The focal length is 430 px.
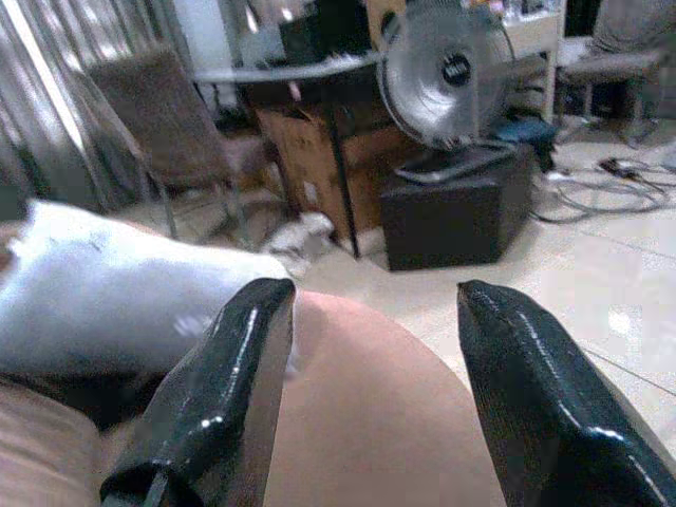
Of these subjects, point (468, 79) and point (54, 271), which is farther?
point (468, 79)

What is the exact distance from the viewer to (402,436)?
1.702 feet

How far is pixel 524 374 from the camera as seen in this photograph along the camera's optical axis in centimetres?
6.6

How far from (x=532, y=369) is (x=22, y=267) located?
0.657 metres

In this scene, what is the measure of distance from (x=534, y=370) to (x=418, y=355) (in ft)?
2.012

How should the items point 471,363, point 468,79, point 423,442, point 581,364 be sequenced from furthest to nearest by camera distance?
1. point 468,79
2. point 423,442
3. point 471,363
4. point 581,364

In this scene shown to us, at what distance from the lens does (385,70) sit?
132.4 cm

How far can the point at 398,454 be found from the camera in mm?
499

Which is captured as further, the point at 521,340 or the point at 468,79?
the point at 468,79

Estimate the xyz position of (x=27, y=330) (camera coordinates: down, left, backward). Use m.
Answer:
(0.094, 0.380, -0.525)

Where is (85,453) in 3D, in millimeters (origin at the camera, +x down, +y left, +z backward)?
(282, 360, -607)

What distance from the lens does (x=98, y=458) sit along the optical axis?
600 millimetres

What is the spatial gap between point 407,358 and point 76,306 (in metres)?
0.454

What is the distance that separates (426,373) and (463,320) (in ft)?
1.797

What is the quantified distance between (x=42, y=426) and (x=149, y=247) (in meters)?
0.271

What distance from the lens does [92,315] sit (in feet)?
1.820

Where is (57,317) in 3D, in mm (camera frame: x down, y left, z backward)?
(81, 355, -540)

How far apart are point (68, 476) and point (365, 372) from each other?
0.408 metres

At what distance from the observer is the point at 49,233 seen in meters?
0.609

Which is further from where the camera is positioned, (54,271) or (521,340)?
(54,271)

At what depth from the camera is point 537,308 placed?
3.24 inches

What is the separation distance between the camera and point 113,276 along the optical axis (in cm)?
58.8

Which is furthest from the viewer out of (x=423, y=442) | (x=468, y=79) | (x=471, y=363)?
(x=468, y=79)
